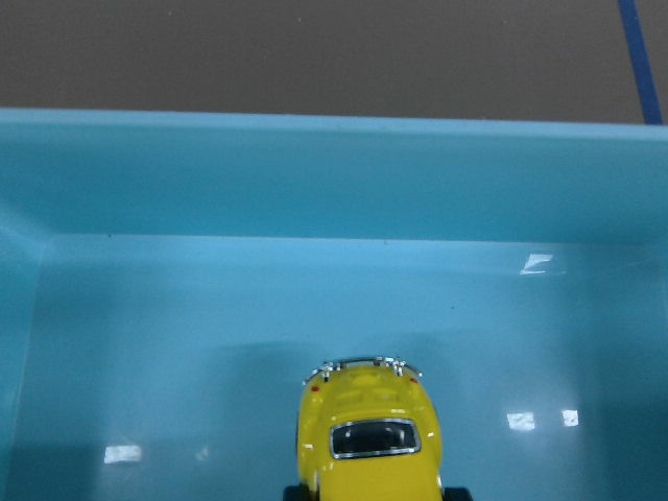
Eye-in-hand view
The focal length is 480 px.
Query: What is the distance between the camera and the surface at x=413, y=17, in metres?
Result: 0.276 metres
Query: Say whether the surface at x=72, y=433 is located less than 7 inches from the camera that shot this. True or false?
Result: False
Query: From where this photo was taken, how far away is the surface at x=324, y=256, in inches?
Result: 9.4 inches
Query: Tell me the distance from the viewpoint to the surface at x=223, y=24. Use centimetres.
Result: 27.0 centimetres
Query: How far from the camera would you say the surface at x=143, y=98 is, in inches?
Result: 10.1 inches
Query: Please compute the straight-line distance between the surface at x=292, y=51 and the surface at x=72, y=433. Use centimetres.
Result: 22.1 centimetres
